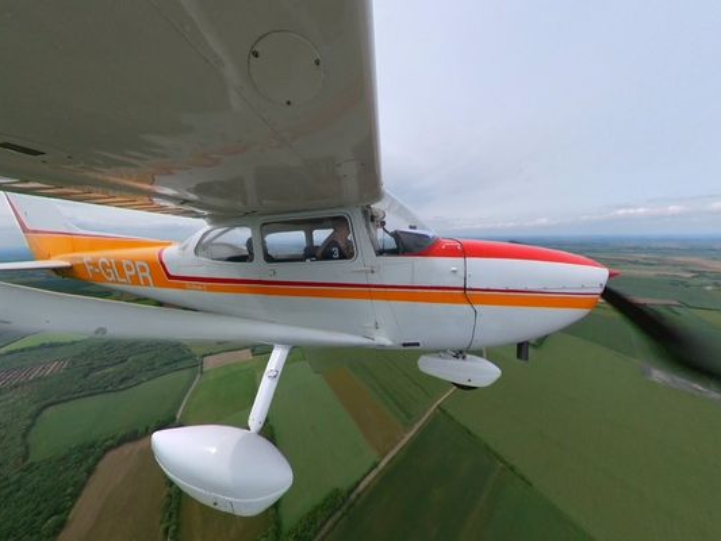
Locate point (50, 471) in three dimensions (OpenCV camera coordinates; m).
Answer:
(-9.29, 6.00, 7.89)

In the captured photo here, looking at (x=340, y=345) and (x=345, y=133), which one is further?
(x=340, y=345)

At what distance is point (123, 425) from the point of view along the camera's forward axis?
9550mm

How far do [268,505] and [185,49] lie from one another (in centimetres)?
246

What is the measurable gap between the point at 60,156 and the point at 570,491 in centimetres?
1062

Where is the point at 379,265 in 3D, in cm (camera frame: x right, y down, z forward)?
(12, -3, 201)

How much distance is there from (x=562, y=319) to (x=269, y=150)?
2.20 m

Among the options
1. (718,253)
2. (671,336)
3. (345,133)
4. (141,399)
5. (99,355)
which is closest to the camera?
(345,133)

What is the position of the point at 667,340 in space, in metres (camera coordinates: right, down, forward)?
(2.43, 0.55, 2.34)

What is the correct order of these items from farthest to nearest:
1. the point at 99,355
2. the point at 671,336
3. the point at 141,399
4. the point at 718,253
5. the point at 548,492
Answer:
the point at 718,253, the point at 99,355, the point at 141,399, the point at 548,492, the point at 671,336

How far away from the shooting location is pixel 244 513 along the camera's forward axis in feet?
6.07

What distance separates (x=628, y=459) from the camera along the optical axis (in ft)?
26.4

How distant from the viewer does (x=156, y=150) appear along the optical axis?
1.07 metres

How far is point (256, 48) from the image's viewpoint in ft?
1.90

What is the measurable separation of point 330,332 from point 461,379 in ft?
3.93

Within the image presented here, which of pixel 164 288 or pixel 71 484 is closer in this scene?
pixel 164 288

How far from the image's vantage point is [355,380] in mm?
10806

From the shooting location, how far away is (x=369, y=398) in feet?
32.3

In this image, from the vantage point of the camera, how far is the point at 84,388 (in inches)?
473

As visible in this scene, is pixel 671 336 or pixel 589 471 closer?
pixel 671 336

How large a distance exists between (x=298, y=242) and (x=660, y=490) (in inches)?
436

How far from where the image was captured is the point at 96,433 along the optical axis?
914cm

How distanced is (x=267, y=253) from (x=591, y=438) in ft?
36.9
